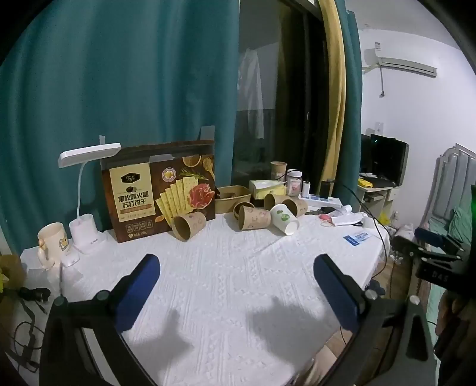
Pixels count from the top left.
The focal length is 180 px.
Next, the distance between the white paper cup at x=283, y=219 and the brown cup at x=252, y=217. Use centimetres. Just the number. 9.0
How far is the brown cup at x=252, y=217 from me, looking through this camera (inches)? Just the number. 20.5
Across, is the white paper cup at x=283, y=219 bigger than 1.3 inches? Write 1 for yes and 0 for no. 1
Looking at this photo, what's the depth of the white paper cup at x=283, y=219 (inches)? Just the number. 20.1
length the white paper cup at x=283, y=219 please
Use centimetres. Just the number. 10.0
